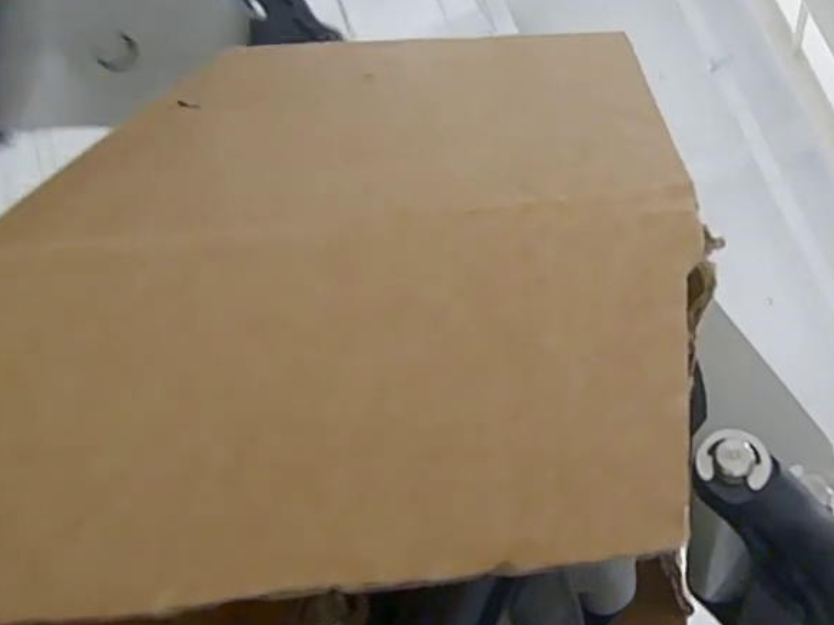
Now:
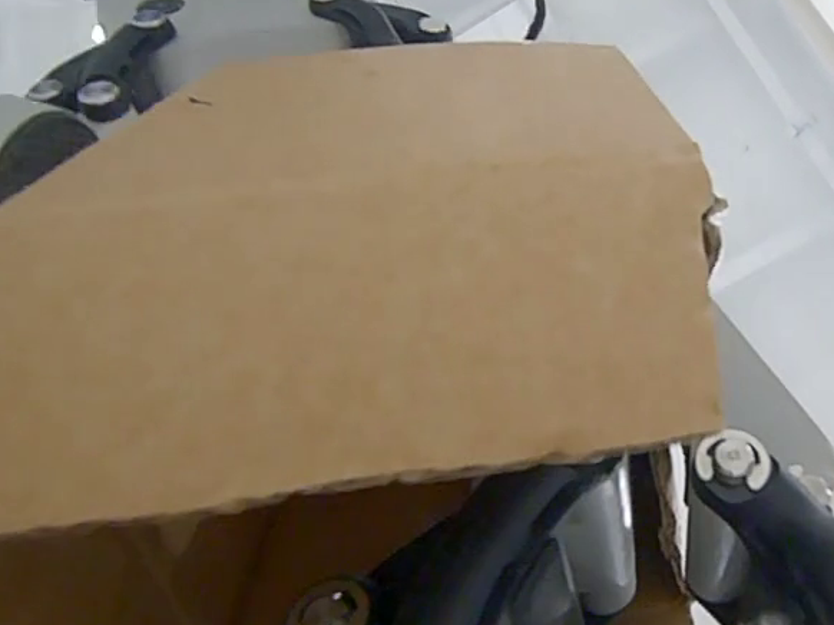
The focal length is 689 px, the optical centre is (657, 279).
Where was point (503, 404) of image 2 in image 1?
moved
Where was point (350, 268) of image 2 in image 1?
moved
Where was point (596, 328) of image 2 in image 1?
moved
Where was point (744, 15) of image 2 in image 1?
out of view
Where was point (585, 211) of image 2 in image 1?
moved
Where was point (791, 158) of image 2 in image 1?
[703, 94]
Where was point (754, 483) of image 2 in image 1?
on the gripper
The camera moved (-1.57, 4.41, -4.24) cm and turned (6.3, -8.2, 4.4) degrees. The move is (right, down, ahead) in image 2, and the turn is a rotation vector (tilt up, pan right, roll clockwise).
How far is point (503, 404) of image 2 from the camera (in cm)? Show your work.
Same point in image 1: it moved, so can't triangulate
Estimated depth ≈ 5.6 cm
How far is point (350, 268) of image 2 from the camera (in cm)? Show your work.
Same point in image 1: it moved, so can't triangulate
Estimated depth ≈ 6.2 cm
